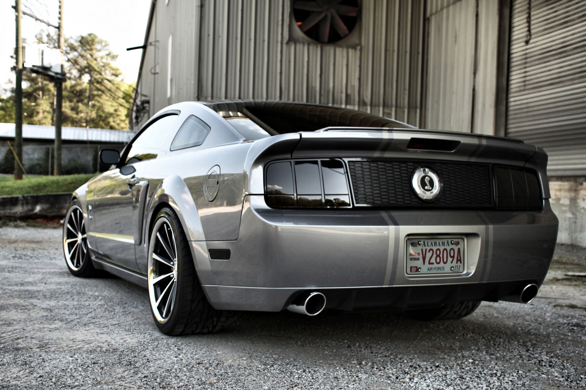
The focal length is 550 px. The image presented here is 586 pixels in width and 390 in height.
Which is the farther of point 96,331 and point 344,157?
point 96,331

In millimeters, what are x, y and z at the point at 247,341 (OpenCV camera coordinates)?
(-237, 765, 2854)

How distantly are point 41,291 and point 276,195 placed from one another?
8.53 ft

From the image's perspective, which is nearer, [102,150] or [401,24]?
[102,150]

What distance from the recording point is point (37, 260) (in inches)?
235

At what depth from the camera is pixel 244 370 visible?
7.79ft

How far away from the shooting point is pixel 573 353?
2.81 metres

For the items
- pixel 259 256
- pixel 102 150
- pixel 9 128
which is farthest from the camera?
pixel 9 128

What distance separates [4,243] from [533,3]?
8639mm

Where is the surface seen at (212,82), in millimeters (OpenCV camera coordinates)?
(-1567, -2190, 10648)

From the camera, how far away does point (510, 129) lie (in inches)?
354

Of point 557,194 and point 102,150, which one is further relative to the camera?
point 557,194

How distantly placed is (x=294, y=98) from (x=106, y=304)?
7888 millimetres

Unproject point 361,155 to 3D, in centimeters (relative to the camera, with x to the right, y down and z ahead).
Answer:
(31, -18, 246)

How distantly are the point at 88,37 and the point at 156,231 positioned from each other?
216ft

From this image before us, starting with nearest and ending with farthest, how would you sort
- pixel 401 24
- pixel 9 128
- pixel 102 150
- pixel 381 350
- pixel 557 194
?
pixel 381 350 → pixel 102 150 → pixel 557 194 → pixel 401 24 → pixel 9 128

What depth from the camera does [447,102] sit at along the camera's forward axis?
10.6 meters

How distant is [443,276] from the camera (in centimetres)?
248

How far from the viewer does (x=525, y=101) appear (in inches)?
342

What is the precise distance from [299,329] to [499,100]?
726 centimetres

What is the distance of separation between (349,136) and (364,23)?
9584mm

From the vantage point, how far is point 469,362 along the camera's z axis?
8.59 ft

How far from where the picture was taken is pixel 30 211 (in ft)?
35.9
